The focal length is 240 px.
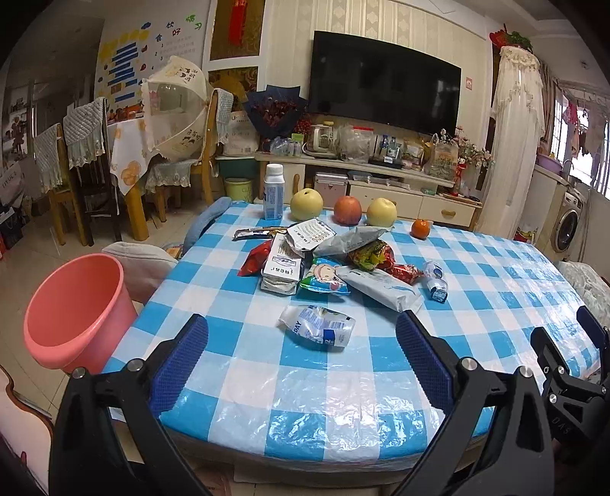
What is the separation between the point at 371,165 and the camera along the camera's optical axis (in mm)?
1459

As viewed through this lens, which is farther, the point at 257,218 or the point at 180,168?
the point at 180,168

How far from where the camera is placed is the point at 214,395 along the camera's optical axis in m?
0.20

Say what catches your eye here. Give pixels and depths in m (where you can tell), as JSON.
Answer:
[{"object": "checked tabletop", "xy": [496, 290], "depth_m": 0.377}, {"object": "crumpled bottle", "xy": [317, 328], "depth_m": 0.268}, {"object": "pink bucket", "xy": [73, 309]}]

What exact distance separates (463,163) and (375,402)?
1.89 meters

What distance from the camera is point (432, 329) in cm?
29.7

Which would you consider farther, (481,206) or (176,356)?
(481,206)

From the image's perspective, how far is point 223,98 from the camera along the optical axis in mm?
1207

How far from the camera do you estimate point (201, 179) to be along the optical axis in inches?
57.24

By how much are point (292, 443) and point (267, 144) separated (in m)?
1.60

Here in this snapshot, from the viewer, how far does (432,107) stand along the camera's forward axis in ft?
4.51

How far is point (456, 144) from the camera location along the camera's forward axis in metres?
1.36

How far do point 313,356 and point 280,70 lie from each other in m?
1.86

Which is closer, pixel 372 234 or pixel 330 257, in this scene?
pixel 372 234

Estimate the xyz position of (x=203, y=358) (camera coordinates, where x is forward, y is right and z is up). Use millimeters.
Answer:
(236, -116, -128)

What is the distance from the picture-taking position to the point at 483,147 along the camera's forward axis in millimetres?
1485

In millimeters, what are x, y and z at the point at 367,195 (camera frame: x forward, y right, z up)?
(1523, 453, 367)

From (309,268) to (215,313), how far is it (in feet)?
0.59
